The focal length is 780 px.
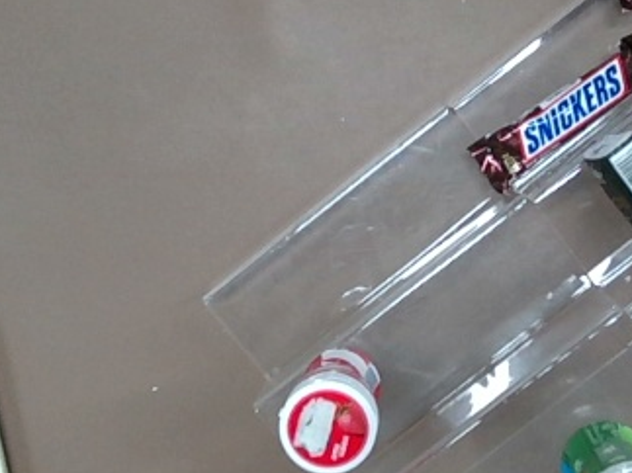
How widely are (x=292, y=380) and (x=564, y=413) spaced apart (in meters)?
0.201

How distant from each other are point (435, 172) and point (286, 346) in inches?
6.76

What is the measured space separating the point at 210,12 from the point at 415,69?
6.09 inches

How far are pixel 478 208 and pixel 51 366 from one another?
34.1cm

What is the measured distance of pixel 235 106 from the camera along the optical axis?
0.588 metres

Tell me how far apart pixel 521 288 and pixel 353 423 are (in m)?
0.202

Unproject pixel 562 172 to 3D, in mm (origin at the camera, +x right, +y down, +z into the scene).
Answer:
(171, -45, 525)

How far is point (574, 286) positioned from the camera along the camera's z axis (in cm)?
56.5

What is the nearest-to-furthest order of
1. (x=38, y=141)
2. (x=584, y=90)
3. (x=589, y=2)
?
1. (x=584, y=90)
2. (x=589, y=2)
3. (x=38, y=141)

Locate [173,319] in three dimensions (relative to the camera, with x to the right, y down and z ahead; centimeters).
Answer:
(-10.5, 6.3, 60.8)

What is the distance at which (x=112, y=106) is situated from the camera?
599mm

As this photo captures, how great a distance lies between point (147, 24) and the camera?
23.24 inches

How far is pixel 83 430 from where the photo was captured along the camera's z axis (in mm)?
626

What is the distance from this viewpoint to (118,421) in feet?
2.038

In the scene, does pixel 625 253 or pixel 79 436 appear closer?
pixel 625 253

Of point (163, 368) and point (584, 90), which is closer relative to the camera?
point (584, 90)

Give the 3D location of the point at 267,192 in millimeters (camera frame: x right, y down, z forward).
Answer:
(-35, -33, 590)

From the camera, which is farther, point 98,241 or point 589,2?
point 98,241

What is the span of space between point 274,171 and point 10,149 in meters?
0.191

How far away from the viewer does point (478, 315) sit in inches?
22.69

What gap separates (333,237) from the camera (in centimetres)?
58.2

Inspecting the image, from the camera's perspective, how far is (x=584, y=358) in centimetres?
46.6

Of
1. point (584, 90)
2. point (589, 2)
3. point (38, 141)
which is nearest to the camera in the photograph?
point (584, 90)
